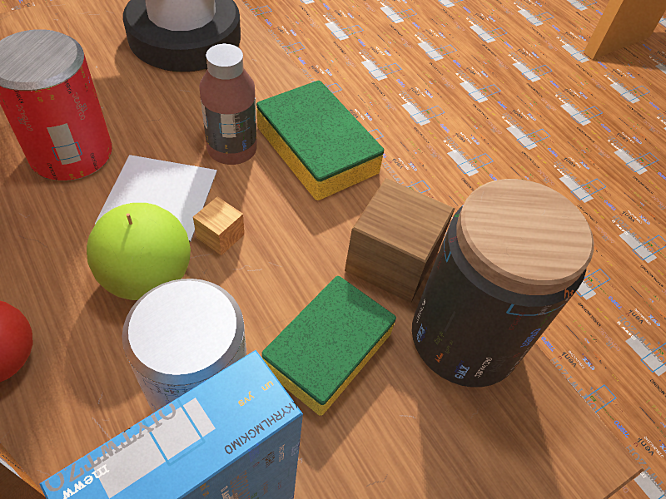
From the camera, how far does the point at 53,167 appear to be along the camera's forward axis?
20.25 inches

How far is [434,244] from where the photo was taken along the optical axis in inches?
17.67

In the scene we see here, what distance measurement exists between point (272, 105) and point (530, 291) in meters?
0.328

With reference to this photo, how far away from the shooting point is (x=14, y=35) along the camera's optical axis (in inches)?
18.73

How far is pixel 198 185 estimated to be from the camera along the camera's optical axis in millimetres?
540

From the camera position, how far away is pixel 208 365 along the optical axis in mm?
313

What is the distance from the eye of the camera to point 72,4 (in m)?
0.686

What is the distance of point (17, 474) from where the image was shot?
1.105 ft

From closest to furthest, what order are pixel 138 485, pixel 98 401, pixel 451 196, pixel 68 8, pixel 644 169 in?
pixel 138 485 → pixel 98 401 → pixel 68 8 → pixel 451 196 → pixel 644 169

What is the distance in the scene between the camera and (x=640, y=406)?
114.6 centimetres

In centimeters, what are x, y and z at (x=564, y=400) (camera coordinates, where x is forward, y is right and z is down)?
(45.0, 17.5, 11.5)

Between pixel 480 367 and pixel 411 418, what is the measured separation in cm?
6.4

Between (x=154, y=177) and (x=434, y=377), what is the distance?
0.305m

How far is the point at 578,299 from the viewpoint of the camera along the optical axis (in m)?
1.279

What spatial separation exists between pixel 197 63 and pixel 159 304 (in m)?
0.373

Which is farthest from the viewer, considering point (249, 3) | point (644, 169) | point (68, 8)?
point (249, 3)

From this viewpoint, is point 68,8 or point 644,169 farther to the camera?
point 644,169

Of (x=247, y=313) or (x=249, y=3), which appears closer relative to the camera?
(x=247, y=313)

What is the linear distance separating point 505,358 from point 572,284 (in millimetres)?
79

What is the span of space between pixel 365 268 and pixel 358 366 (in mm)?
87

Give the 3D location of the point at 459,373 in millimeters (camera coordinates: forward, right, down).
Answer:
(430, 92, 90)

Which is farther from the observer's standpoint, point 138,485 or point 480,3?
point 480,3

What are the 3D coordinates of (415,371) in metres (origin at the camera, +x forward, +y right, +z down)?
(0.454, 0.063, 0.093)
